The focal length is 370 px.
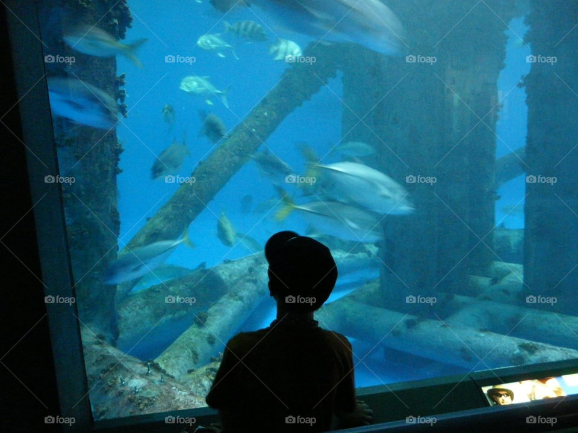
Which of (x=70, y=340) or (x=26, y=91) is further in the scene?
(x=70, y=340)

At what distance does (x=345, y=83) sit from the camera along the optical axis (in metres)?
9.23

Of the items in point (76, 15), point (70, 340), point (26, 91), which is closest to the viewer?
point (26, 91)

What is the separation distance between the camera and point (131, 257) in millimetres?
3299

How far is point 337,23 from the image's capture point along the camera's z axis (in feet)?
11.1

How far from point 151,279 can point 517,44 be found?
11.1m

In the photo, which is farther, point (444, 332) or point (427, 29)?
point (427, 29)

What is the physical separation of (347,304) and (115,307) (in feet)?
9.25

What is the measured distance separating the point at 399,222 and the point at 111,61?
12.7ft

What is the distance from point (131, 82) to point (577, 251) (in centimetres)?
5467

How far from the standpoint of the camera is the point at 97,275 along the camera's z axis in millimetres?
3561

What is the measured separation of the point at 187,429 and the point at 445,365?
12.2 feet

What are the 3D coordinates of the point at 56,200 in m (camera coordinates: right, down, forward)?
(-0.92, -0.06, 1.45)

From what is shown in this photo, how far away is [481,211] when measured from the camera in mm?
5180

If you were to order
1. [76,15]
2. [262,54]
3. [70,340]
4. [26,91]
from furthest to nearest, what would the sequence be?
[262,54]
[76,15]
[70,340]
[26,91]

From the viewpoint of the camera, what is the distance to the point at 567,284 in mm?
4848

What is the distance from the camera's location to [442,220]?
498 centimetres

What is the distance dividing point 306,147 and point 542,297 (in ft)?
12.1

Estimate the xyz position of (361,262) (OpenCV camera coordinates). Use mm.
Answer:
(1501, 953, 7566)

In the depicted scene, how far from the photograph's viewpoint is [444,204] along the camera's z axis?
4.84 metres

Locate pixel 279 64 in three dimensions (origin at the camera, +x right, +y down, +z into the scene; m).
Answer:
(-1.33, -21.61, 52.00)

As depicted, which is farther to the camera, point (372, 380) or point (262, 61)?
point (262, 61)

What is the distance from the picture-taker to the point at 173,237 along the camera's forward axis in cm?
489
